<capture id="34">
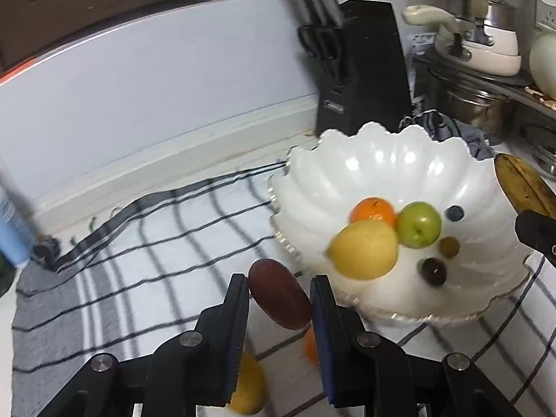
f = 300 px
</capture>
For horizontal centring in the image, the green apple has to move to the left.
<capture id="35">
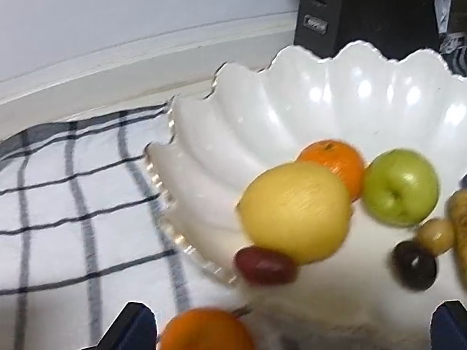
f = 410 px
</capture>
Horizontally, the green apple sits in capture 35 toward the right.
